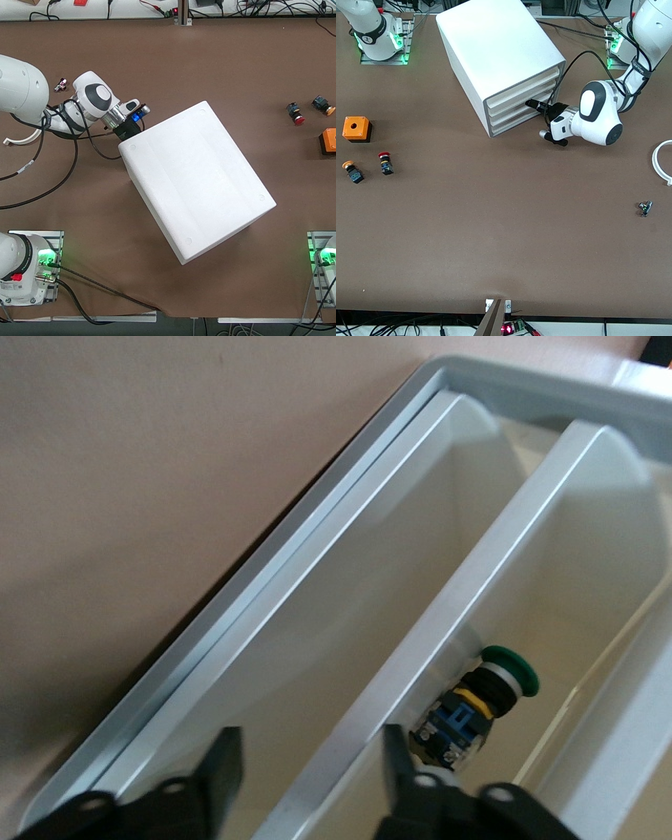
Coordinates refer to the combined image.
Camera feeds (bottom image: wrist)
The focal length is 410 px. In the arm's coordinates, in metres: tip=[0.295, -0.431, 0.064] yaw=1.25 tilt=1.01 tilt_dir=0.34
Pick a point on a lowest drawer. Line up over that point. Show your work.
Lowest drawer: pixel (315, 683)
Where the gripper would land: (313, 746)
Error right in the image ≈ 0.033 m
Error up in the image ≈ -0.037 m, after correcting for the viewing angle (in raw pixels, the point is above the landing spot)
Image right, in the arm's axes = (cos(yaw), sin(yaw)) = (cos(1.25), sin(1.25)) = (0.315, 0.949)
Image up, in the arm's axes = (-sin(yaw), cos(yaw)) = (-0.949, 0.315)
Move = error right × image right + error up × image up = 0.033 × (0.315, 0.949) + (-0.037) × (-0.949, 0.315) = (0.046, 0.020) m
Goal = tip + move = (0.295, -0.431) + (0.046, 0.020) = (0.341, -0.411) m
Distance to move = √(0.046² + 0.020²) = 0.050 m
Lined up before the move (within 0.02 m)? 0.050 ≥ 0.02, so no
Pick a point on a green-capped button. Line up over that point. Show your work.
Green-capped button: pixel (483, 698)
Where the gripper would land: (313, 746)
Error right in the image ≈ 0.096 m
Error up in the image ≈ -0.047 m, after correcting for the viewing angle (in raw pixels, the point is above the landing spot)
Image right, in the arm's axes = (cos(yaw), sin(yaw)) = (cos(1.25), sin(1.25)) = (0.315, 0.949)
Image up, in the arm's axes = (-sin(yaw), cos(yaw)) = (-0.949, 0.315)
Move = error right × image right + error up × image up = 0.096 × (0.315, 0.949) + (-0.047) × (-0.949, 0.315) = (0.075, 0.076) m
Goal = tip + move = (0.295, -0.431) + (0.075, 0.076) = (0.370, -0.355) m
Distance to move = √(0.075² + 0.076²) = 0.107 m
Lined up before the move (within 0.02 m)? 0.107 ≥ 0.02, so no
